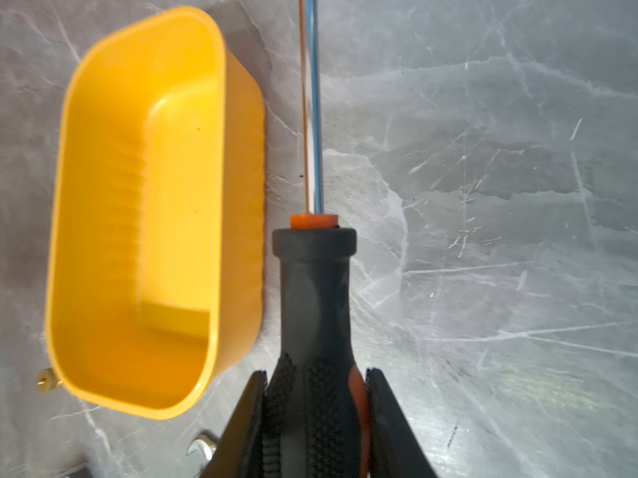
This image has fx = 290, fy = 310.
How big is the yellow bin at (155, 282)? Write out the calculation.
Real size: about 24.1 cm
Opposite edges: (151, 417), (160, 14)
Apparent size = sqrt((160 - 151)^2 + (417 - 14)^2) = 403 px
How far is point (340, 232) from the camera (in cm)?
7.5
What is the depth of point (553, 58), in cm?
16.8
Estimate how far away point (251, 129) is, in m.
0.210
